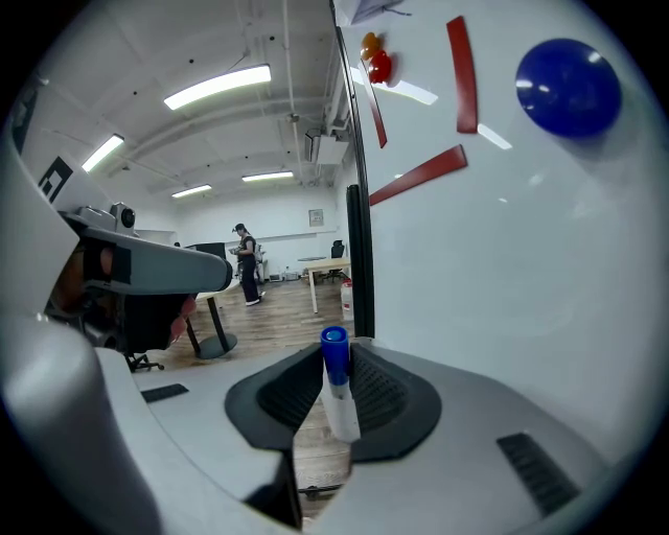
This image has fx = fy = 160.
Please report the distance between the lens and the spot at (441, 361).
about 7.2 centimetres
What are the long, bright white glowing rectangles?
Ceiling lights
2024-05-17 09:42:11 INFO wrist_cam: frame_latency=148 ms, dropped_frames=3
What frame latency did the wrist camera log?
The logged frame latency was 148 ms.
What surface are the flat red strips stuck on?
A glossy whiteboard
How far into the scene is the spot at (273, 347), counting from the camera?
about 169.7 centimetres
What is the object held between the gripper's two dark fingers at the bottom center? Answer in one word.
Marker
